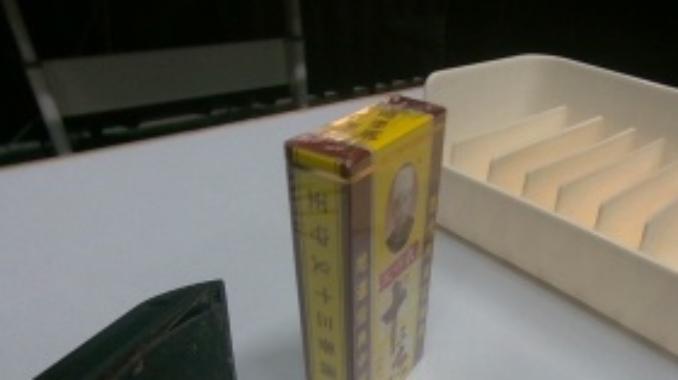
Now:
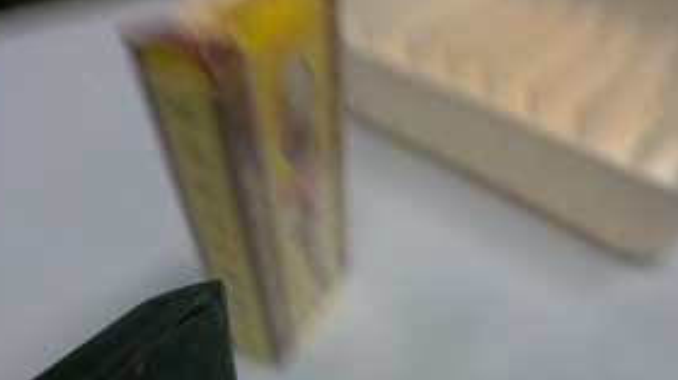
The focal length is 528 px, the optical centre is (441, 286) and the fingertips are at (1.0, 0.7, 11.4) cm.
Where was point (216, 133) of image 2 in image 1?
[340, 218]
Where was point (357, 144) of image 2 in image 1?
[439, 249]
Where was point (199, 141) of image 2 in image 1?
[325, 223]
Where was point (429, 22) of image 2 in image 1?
[511, 153]
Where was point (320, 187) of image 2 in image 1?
[411, 277]
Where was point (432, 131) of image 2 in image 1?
[508, 242]
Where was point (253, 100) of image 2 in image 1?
[371, 194]
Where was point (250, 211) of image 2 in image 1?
[355, 289]
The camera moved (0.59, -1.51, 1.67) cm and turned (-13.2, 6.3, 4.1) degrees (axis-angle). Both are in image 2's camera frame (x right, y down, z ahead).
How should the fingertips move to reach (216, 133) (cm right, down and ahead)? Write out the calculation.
Match in image 1: (340, 218)
Lens distortion: small
Without the rotation = (340, 218) rotated by (13.2, -6.3, -4.1) degrees = (261, 95)
Shift in x = 261 - 216 = 45 px
Pixels from centre = 261 - 441 = -180 px
Depth = (focal length * move right - pixels from centre * move ahead) / shift = (528 * 0.59 - (-180) * 1.67) / 45 = (311.52 - (-300.6)) / 45 = 612.12 / 45 = 13.6 cm
Right of the camera = (x - centre x) * depth / focal length = (216 - 441) * 13.6 / 528 = -5.8 cm
Down from the camera = (y - centre y) * depth / focal length = (133 - 286) * 13.6 / 528 = -3.9 cm
Offset = (right, down, depth) - fingertips = (-5.8, -3.9, 13.6) - (1.0, 0.7, 11.4) = (-6.8, -4.6, 2.2) cm
Between the fingers? no
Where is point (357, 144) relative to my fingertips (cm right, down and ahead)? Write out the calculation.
Match in image 1: (439, 249)
Lens distortion: small, but the point shifts too little to triangulate reliably
Estimated depth ~ 30.4 cm
Right of the camera = (x - centre x) * depth / focal length = (357 - 441) * 30.4 / 528 = -4.8 cm
Down from the camera = (y - centre y) * depth / focal length = (144 - 286) * 30.4 / 528 = -8.2 cm
Offset = (right, down, depth) - fingertips = (-4.8, -8.2, 30.4) - (1.0, 0.7, 11.4) = (-5.8, -8.9, 19.0) cm
Between the fingers? no
